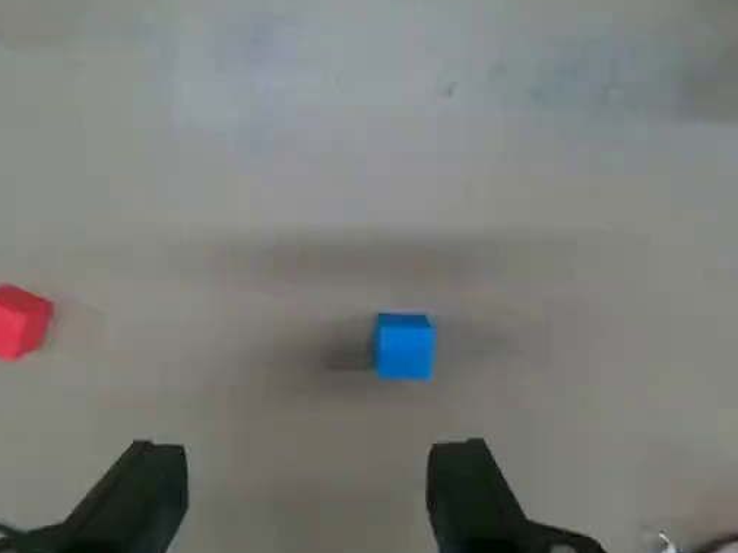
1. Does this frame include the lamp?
no
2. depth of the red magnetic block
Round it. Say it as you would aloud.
thirty-five centimetres
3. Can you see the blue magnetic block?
yes
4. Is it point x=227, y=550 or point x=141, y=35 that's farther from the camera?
point x=227, y=550
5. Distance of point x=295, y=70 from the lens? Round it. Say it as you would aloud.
thirty-six centimetres
